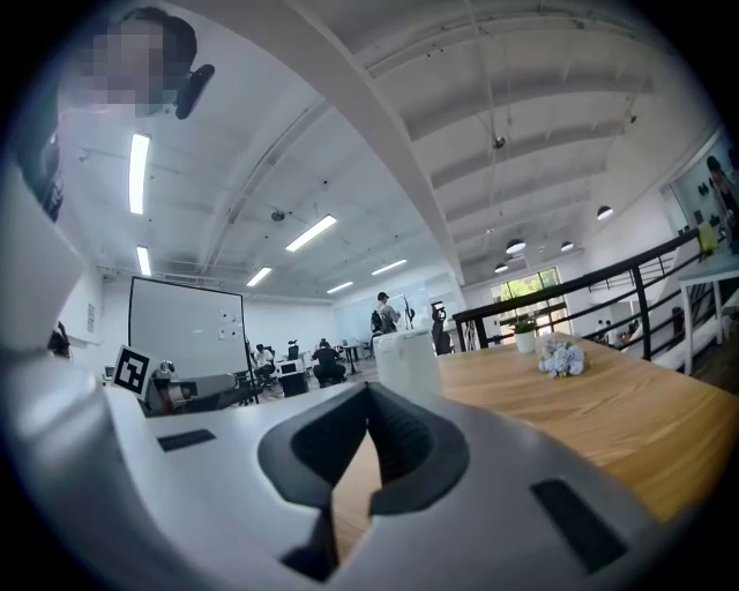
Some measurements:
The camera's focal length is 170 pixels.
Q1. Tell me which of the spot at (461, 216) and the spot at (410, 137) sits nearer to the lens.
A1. spot at (410, 137)

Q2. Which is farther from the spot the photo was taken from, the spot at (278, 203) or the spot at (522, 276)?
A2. spot at (522, 276)

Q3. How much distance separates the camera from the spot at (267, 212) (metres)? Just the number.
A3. 2.93

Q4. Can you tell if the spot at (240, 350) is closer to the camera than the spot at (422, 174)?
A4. no

